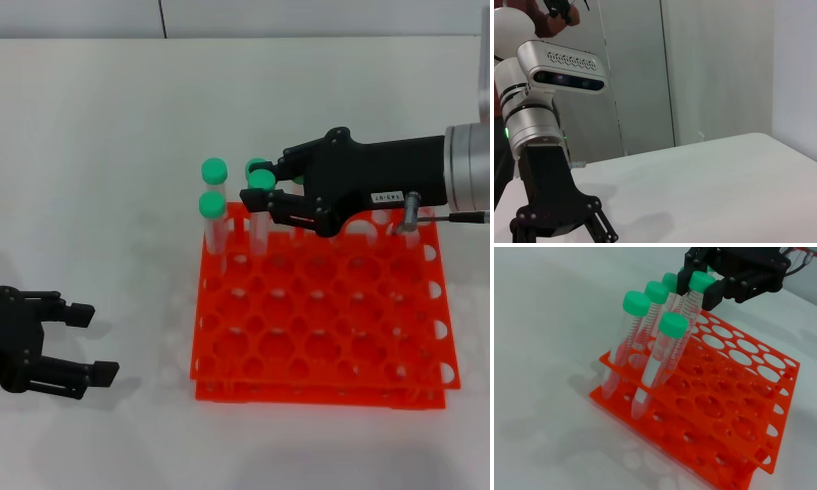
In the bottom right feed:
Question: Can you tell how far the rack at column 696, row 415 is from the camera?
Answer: 24.7 cm

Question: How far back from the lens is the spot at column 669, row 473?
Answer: 26.5 cm

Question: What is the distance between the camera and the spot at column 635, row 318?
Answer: 23.7 cm

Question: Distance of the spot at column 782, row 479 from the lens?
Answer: 30.6 cm

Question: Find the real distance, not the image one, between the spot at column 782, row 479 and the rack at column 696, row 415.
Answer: 13.1 cm

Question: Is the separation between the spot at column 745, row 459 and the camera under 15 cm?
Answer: Nope

